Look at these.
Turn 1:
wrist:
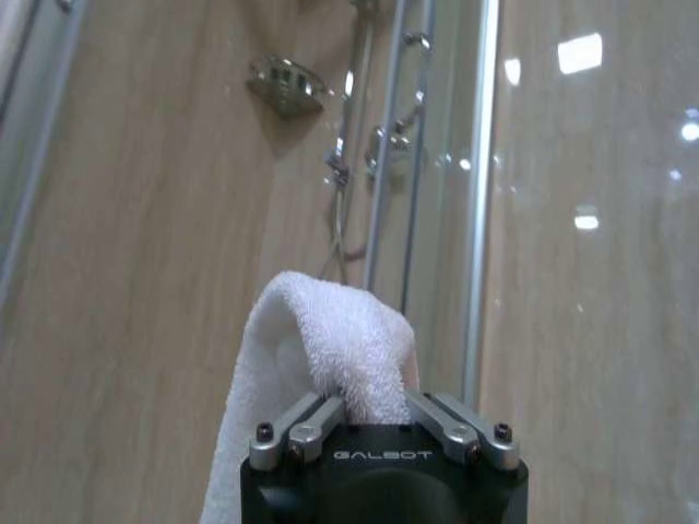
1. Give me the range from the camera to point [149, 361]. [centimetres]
About 107.7 cm.
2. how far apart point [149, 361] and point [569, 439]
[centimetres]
Close to 112.8 cm.
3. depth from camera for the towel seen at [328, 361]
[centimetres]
17.5 cm.
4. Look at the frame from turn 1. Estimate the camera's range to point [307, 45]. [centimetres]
Around 153.0 cm.
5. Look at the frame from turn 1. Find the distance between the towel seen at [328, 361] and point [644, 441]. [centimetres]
About 77.9 cm.
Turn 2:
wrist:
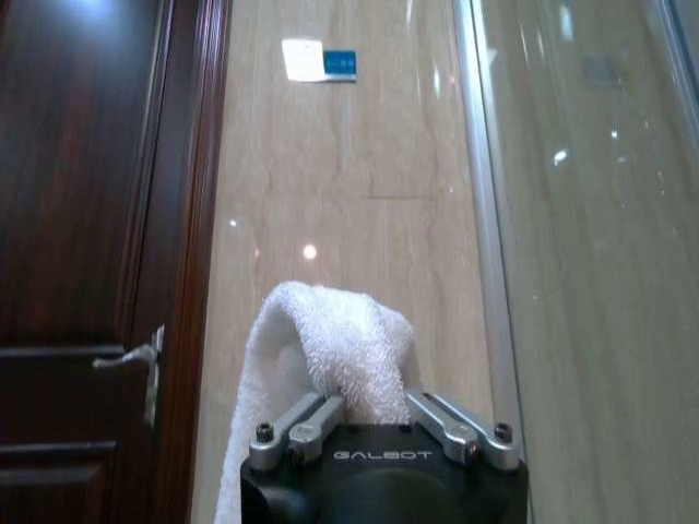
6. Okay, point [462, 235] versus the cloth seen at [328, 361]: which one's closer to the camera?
The cloth seen at [328, 361] is nearer the lens.
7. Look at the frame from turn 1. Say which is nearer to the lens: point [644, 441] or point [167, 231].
Point [644, 441] is nearer the lens.
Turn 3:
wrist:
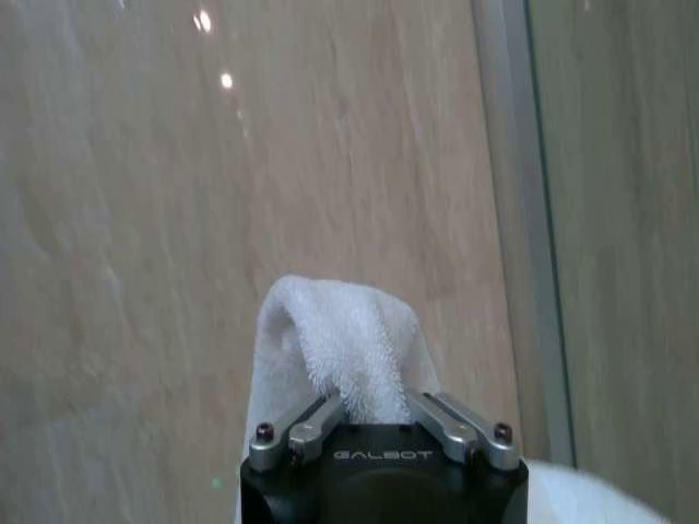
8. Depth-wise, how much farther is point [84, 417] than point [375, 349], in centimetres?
The gap is 13.3 cm.
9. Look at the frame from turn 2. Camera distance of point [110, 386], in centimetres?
69.3 cm.
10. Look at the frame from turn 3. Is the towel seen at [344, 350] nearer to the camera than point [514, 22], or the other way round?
Should be the towel seen at [344, 350].
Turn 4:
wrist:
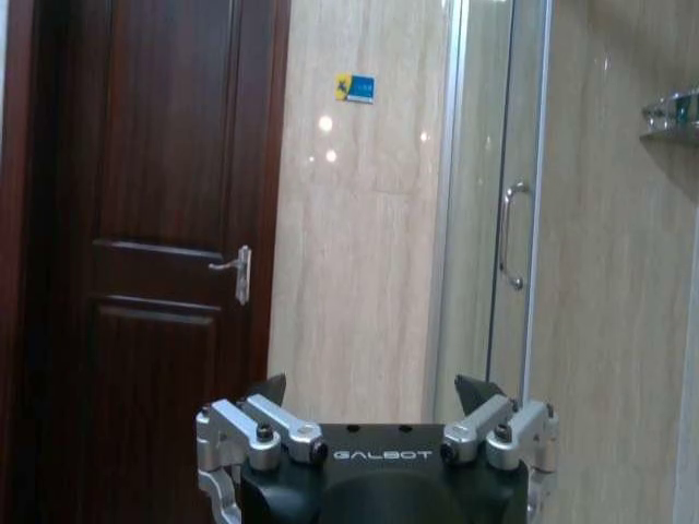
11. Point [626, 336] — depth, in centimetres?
It's about 119.0 cm away.
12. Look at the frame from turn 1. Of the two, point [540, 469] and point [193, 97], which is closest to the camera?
That's point [540, 469].
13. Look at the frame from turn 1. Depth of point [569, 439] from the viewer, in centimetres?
74.0 cm from the camera.
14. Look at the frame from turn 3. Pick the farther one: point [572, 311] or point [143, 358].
Point [572, 311] lies farther out.
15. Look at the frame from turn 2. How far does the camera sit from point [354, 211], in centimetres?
The depth is 69.3 cm.
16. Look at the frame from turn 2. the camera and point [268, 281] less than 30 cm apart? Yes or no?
no
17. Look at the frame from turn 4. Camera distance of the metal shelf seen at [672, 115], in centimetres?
Close to 119.1 cm.
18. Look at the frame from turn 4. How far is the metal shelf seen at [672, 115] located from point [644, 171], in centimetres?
Somewhere around 16.4 cm.
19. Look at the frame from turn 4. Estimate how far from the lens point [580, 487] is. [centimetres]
Roughly 117.4 cm from the viewpoint.
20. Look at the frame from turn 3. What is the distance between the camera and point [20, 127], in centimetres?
29.2 cm or so.
